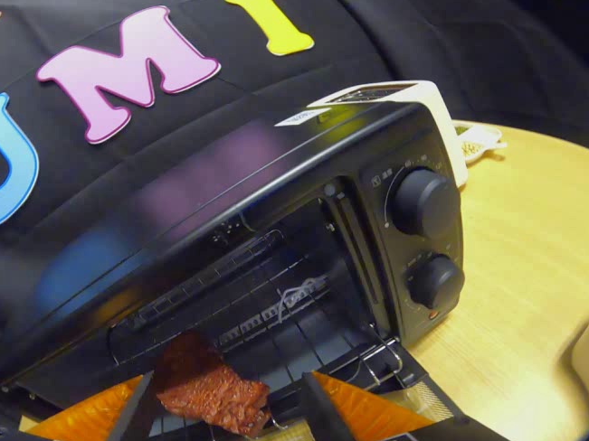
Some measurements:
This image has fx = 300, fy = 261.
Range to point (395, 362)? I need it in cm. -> 16.5 cm
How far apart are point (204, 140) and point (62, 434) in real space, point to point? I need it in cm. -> 66.5 cm
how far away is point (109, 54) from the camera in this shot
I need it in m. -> 0.476 m
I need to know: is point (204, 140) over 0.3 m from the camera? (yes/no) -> Yes
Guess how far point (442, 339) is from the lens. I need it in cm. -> 20.7 cm
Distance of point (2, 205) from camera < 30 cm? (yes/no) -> No
